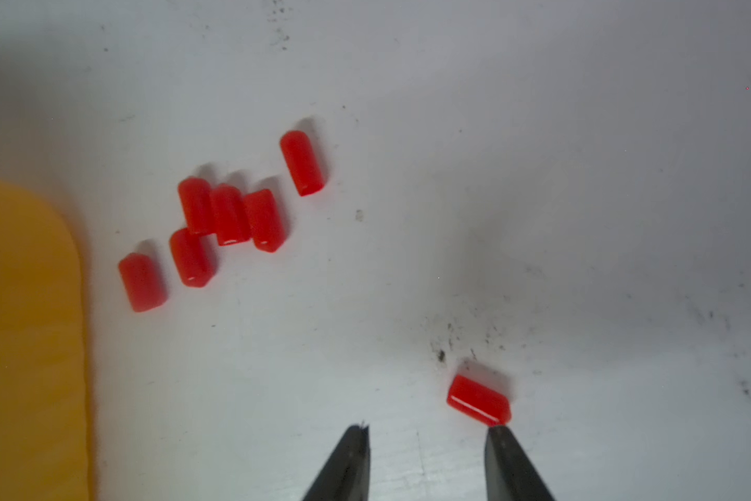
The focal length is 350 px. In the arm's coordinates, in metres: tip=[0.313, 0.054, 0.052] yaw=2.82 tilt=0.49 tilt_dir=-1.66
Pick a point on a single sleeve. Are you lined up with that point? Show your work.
Single sleeve: pixel (480, 400)
Spot straight below the gripper: (436, 379)
Gap right in the picture ~ 0.017 m
Gap up in the picture ~ -0.005 m
Picture right, in the arm's axes = (cos(yaw), sin(yaw)) = (cos(2.82), sin(2.82)) = (-0.949, 0.316)
Picture up, in the arm's axes = (-sin(yaw), cos(yaw)) = (-0.316, -0.949)
Move = gap right * picture right + gap up * picture up = 0.017 * (-0.949, 0.316) + (-0.005) * (-0.316, -0.949) = (-0.015, 0.010) m
Target = tip + move = (0.313, 0.054) + (-0.015, 0.010) = (0.298, 0.064) m
Distance to move = sqrt((-0.015)**2 + 0.010**2) = 0.018 m
Lined up (within 0.02 m)? 0.018 < 0.02, so yes
